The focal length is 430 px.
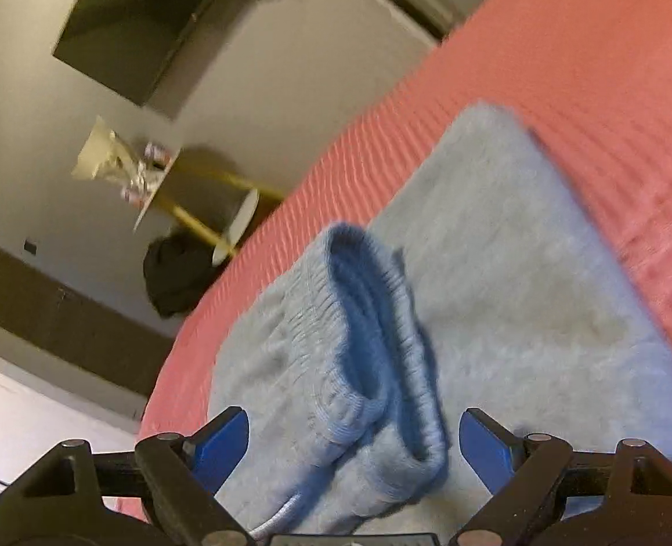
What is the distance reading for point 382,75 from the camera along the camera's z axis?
1805 millimetres

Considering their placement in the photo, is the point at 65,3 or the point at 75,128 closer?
the point at 65,3

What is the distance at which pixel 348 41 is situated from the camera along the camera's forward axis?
1.70 m

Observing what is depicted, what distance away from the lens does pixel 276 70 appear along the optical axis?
1.78 m

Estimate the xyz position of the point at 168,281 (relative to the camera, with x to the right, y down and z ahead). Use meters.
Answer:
(-0.836, 0.031, 2.055)

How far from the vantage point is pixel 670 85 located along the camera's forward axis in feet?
0.63

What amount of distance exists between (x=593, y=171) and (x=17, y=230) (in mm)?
2991

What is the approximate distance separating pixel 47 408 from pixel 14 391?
0.17 meters

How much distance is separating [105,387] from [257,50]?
119.43 inches

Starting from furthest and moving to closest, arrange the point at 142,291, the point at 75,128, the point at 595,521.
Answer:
the point at 142,291, the point at 75,128, the point at 595,521

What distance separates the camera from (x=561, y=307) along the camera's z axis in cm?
17.3

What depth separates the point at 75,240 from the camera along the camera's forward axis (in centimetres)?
234.0

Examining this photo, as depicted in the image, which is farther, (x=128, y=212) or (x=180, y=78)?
(x=128, y=212)

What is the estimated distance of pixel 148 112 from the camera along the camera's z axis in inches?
73.33

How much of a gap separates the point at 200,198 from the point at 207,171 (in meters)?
0.21

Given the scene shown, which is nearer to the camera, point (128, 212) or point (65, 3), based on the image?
point (65, 3)

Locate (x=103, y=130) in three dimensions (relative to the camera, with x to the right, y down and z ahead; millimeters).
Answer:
(-1059, -671, 1700)

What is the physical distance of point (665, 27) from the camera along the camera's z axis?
8.28 inches

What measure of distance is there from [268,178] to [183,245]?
55.1cm

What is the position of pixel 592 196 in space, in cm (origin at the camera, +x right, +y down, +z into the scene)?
(14.7, -4.7, 21.7)

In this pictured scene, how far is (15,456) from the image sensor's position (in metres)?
1.35

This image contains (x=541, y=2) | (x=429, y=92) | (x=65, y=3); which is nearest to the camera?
(x=541, y=2)

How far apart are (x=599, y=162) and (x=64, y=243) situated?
9.278ft
